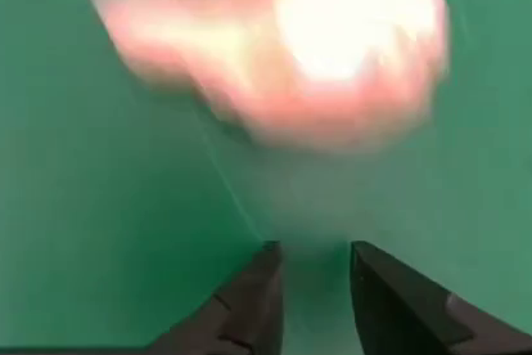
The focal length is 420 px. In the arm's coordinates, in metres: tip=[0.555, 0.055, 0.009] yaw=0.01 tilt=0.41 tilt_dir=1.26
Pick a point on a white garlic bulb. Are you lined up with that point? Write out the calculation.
White garlic bulb: at (285, 46)
Going straight down, the gripper lands at: (306, 263)
Error right in the picture ≈ -0.006 m
Error up in the picture ≈ 0.059 m
Picture right, in the arm's axes = (cos(yaw), sin(yaw)) = (cos(0.01), sin(0.01)) = (1.000, 0.010)
Picture up, in the arm's axes = (-sin(yaw), cos(yaw)) = (-0.010, 1.000)
Move = error right × picture right + error up × picture up = -0.006 × (1.000, 0.010) + 0.059 × (-0.010, 1.000) = (-0.007, 0.059) m
Goal = tip + move = (0.555, 0.055) + (-0.007, 0.059) = (0.548, 0.114) m
Distance to move = √((-0.007)² + 0.059²) = 0.059 m
Lined up (within 0.02 m)? 0.059 ≥ 0.02, so no
